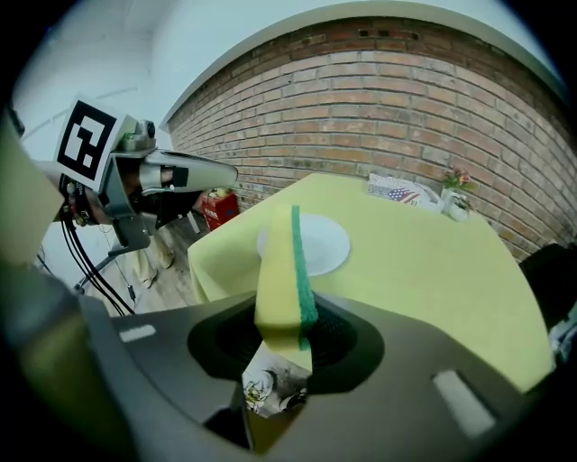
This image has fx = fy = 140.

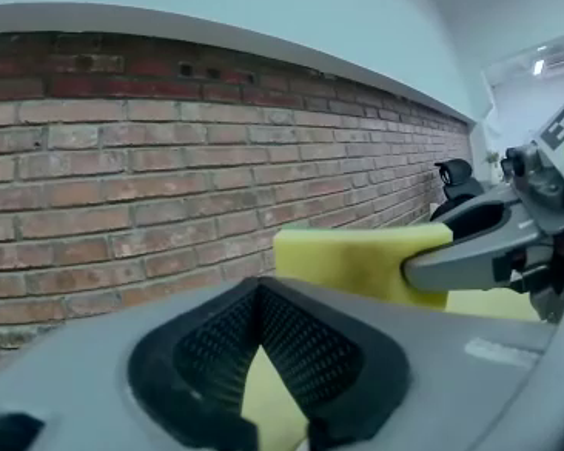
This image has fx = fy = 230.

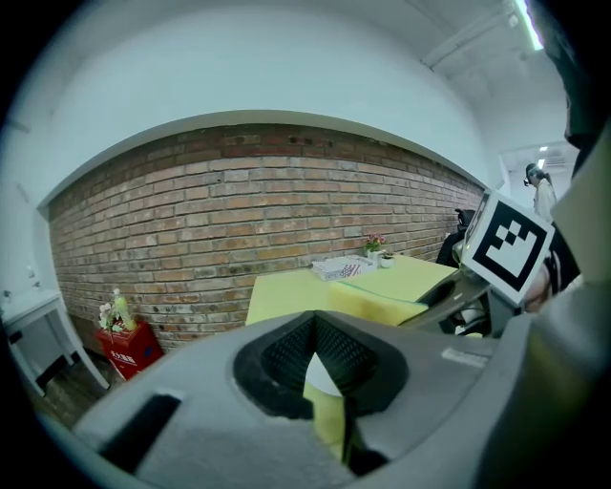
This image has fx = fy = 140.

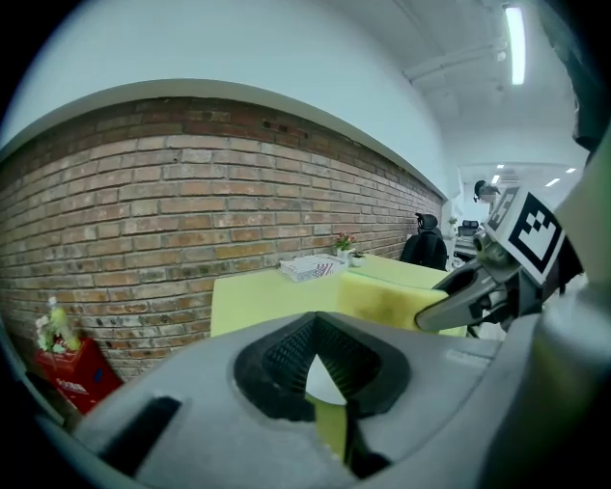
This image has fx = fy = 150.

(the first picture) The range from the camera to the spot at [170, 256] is 1.112 metres.
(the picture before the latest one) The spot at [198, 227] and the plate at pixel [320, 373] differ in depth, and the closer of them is the plate at pixel [320, 373].
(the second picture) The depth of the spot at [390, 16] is 0.877 metres.
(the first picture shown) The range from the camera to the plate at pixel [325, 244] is 0.220 metres.
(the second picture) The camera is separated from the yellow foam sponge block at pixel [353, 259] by 0.189 metres.
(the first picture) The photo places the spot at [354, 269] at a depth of 0.182 metres.
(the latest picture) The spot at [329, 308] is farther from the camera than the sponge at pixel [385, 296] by 0.171 metres.
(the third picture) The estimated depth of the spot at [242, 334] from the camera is 0.066 metres.
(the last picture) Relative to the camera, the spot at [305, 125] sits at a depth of 0.585 metres.
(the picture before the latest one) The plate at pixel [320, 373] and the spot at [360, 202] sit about 0.731 metres from each other.
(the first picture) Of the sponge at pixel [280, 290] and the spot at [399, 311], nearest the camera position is the sponge at pixel [280, 290].
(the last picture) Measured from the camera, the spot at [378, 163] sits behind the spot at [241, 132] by 0.439 metres.
